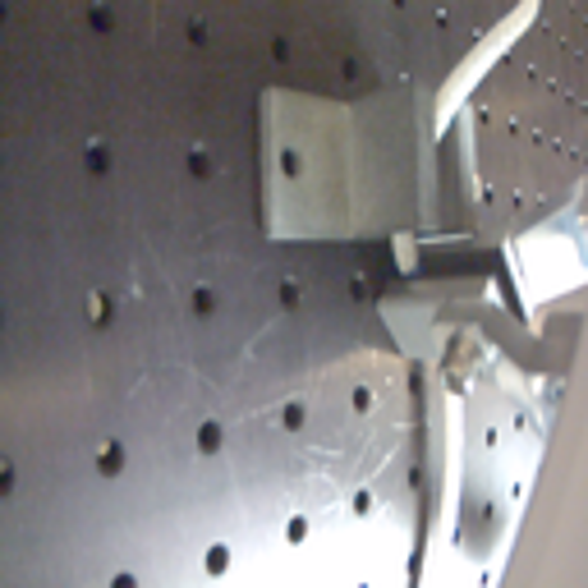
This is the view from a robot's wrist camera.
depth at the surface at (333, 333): 13.2cm.
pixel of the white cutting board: No white cutting board in view.
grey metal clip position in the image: (328, 163)
